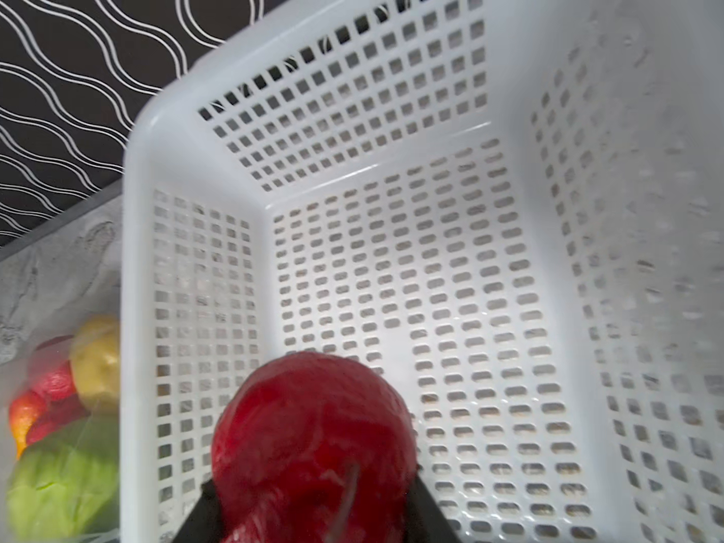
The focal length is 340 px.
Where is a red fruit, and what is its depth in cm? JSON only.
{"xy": [313, 436], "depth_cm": 7.6}
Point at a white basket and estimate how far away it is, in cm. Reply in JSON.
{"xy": [497, 198], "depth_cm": 21.2}
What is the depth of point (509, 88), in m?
0.196
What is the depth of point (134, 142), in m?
0.217
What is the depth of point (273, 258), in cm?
27.9
